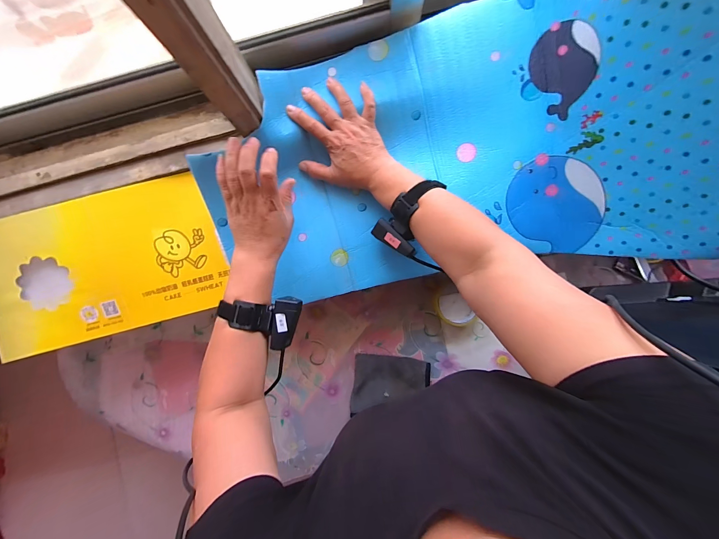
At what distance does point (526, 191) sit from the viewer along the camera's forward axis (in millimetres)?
481

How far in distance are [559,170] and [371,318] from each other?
0.41 metres

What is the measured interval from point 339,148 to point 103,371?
678mm

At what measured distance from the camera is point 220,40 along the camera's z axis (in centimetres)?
30.9

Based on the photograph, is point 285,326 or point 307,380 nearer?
point 285,326

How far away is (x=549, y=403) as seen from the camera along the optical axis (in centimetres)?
23.6

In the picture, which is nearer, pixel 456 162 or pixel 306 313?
pixel 456 162

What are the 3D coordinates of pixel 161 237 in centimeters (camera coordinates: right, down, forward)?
(-31.2, -5.1, 48.5)

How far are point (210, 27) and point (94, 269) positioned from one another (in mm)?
405

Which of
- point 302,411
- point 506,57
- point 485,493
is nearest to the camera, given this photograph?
point 485,493

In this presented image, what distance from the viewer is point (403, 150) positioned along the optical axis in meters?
0.48

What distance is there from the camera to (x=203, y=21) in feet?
0.91

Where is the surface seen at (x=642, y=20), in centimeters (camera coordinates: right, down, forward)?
(31.7, -28.0, 34.4)

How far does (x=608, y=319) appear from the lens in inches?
9.53

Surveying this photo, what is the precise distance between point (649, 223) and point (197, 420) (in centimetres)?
64.0

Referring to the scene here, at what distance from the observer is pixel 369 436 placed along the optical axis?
32.4cm

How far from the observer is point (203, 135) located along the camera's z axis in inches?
18.29

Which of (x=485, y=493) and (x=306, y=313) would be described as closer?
(x=485, y=493)

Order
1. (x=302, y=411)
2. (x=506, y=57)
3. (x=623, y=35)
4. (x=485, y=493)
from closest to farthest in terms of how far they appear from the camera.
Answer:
1. (x=485, y=493)
2. (x=623, y=35)
3. (x=506, y=57)
4. (x=302, y=411)

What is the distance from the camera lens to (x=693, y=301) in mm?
471

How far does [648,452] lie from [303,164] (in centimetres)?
46.8

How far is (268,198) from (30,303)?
1.447 feet

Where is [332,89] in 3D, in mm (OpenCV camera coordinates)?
(-39, -261, 444)
